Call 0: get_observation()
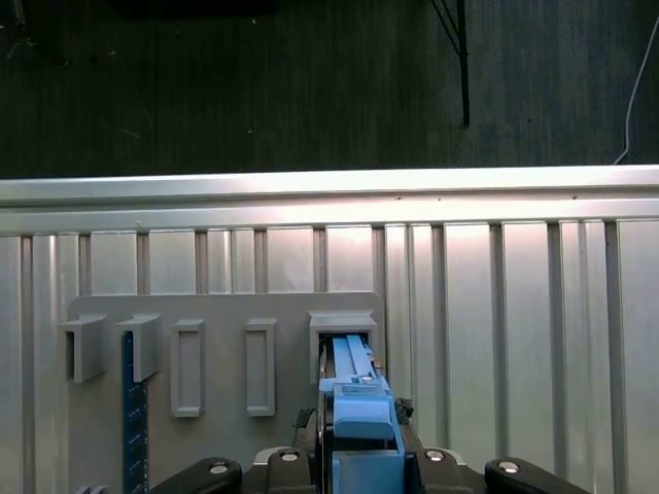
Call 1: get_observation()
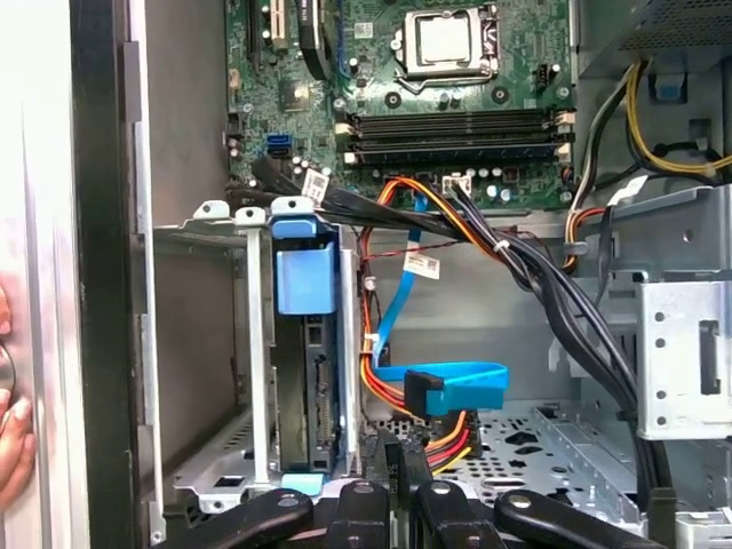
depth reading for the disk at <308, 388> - 191mm
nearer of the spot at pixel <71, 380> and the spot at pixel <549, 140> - the spot at pixel <549, 140>
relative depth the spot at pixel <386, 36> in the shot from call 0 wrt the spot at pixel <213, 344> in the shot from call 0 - 828mm
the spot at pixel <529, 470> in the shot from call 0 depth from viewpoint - 103mm
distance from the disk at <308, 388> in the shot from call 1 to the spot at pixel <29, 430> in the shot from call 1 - 306mm
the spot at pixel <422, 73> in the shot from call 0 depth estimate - 1088mm
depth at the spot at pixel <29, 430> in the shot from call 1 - 359mm
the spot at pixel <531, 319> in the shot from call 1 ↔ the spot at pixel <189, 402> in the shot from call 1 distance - 240mm
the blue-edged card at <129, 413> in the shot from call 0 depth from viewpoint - 241mm
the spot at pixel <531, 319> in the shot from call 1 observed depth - 336mm
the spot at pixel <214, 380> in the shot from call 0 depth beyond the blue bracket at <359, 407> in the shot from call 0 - 142mm
